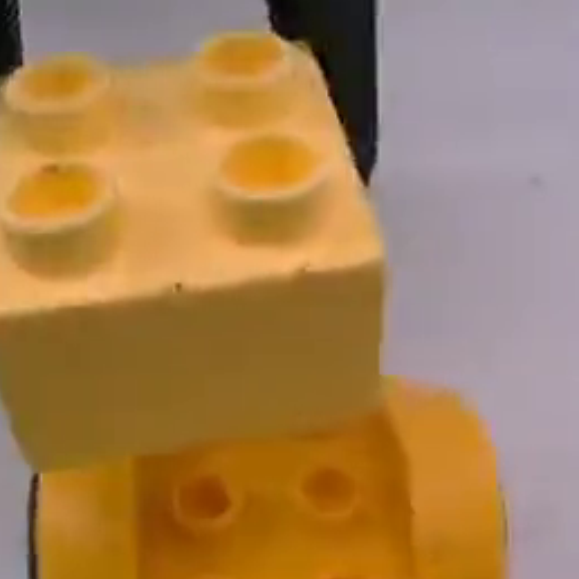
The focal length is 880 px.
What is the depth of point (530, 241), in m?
0.191
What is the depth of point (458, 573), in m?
0.106
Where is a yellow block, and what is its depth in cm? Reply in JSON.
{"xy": [178, 281], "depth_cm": 6.6}
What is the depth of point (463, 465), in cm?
11.0
